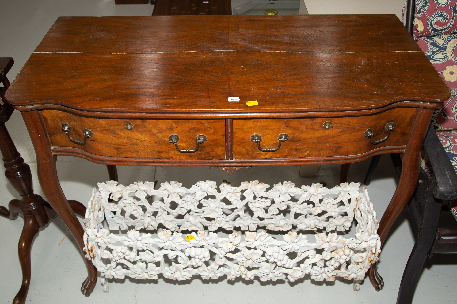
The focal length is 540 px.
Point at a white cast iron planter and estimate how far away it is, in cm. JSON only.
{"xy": [228, 217], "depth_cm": 166.2}
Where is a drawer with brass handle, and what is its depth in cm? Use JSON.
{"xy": [137, 135], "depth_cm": 134.0}
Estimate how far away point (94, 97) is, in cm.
129.5
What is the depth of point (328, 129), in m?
1.332
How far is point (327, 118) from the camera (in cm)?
131.2
